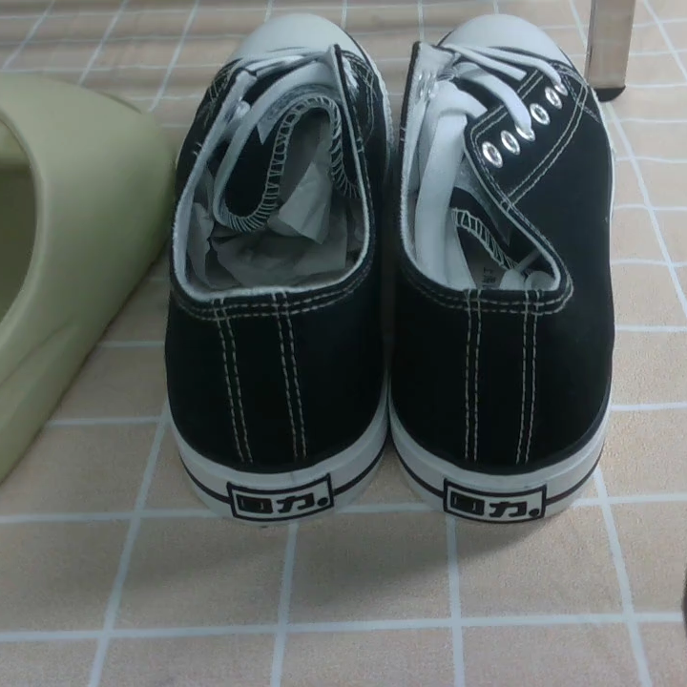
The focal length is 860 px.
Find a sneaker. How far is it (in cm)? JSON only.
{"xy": [529, 299], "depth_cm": 20.8}
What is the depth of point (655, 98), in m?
0.47
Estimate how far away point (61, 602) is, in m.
0.25
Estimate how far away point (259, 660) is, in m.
0.24
